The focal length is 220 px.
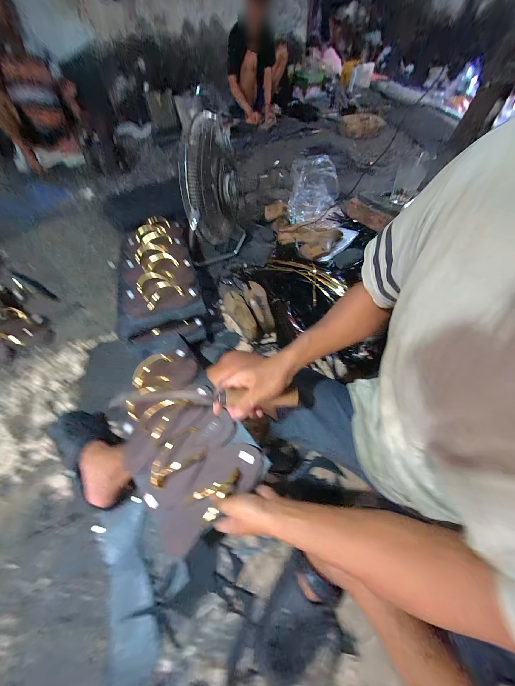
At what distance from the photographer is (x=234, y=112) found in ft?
3.399

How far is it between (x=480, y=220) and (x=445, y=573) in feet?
1.121

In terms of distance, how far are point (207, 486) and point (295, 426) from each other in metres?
0.203

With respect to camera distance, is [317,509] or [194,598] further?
[194,598]

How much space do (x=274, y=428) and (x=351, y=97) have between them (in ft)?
9.168

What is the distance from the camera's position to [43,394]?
0.661 m

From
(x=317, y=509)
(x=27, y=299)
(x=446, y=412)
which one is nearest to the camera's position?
(x=446, y=412)

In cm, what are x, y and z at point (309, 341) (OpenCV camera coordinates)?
(8.8, -0.3, 36.6)

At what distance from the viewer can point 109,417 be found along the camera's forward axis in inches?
25.07

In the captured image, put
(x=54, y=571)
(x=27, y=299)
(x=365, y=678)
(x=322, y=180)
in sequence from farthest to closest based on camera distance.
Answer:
1. (x=322, y=180)
2. (x=27, y=299)
3. (x=54, y=571)
4. (x=365, y=678)

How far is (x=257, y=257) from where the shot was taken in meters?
1.004

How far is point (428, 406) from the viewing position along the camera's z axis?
22.2 centimetres

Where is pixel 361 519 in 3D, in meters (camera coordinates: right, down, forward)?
(0.142, 0.242, 0.297)

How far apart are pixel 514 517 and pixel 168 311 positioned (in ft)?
2.502

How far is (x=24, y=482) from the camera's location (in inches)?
21.54

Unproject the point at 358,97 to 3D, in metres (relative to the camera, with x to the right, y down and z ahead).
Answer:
(0.876, -2.144, 1.888)

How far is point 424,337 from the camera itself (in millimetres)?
219

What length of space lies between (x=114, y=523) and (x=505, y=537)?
2.216 ft

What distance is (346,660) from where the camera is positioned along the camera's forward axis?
1.225ft

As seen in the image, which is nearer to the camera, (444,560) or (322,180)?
(444,560)

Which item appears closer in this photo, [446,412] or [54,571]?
[446,412]

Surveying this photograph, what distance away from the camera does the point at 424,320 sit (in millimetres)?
218

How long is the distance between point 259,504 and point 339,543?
12.2 cm
